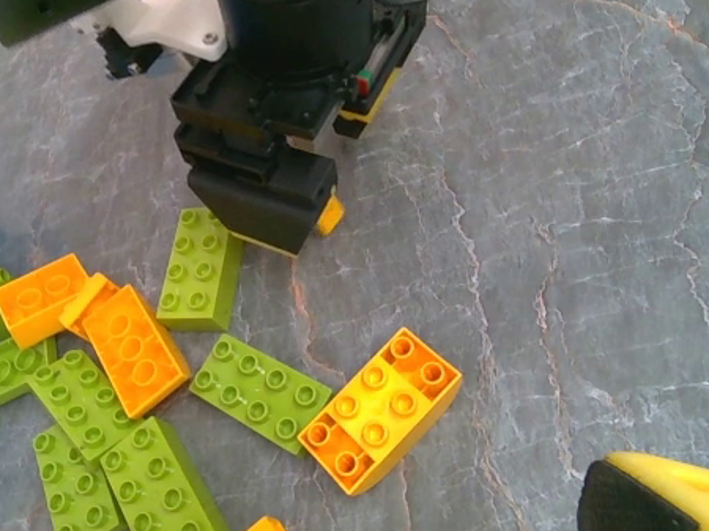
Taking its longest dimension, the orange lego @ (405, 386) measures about 63 millimeters.
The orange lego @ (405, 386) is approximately 35 millimeters in width.
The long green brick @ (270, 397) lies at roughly 274 millimeters from the camera.
